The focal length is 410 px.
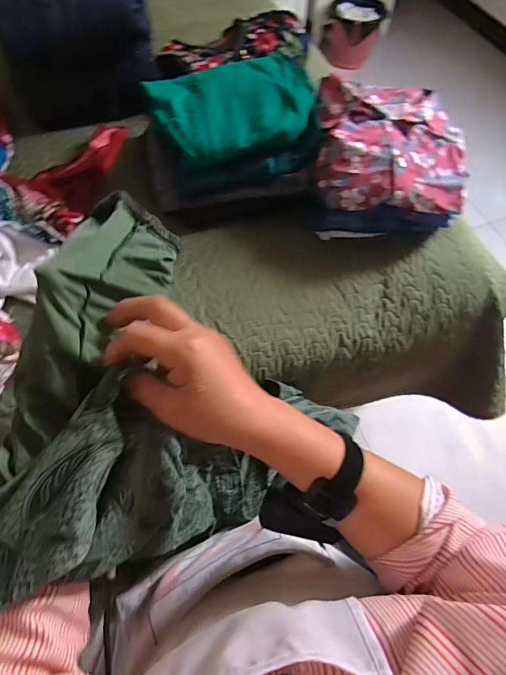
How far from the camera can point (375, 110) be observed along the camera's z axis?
25.03 inches

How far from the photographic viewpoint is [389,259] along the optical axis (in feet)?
2.270

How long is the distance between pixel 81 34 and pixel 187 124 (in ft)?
1.015

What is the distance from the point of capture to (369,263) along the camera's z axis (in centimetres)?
68.9

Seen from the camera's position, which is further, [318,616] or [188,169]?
[188,169]

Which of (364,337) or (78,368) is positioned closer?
(78,368)

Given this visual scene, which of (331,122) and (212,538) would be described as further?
(331,122)

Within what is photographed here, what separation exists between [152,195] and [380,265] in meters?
0.402

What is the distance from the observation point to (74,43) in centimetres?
73.4

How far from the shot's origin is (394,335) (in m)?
0.673

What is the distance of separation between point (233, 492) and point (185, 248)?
39.2 cm

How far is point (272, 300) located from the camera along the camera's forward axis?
2.116ft

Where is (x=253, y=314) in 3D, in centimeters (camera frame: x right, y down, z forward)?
(0.0, -3.5, 63.6)

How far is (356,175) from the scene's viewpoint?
607 mm

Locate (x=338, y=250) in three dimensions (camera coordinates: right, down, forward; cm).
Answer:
(14.6, -14.8, 70.1)

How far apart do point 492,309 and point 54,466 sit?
69.0 centimetres

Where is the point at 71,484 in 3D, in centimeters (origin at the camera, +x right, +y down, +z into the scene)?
(-12.4, 10.0, 28.1)

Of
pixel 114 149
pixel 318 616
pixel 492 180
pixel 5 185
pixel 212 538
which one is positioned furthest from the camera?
pixel 492 180

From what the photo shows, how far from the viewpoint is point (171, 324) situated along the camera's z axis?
32.1cm

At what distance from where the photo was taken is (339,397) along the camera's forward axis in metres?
0.789

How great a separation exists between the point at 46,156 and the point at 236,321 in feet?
1.800

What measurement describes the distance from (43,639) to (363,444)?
3.153 ft

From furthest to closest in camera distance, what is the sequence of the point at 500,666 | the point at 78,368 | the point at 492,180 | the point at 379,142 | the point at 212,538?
the point at 492,180 > the point at 379,142 > the point at 212,538 > the point at 78,368 > the point at 500,666
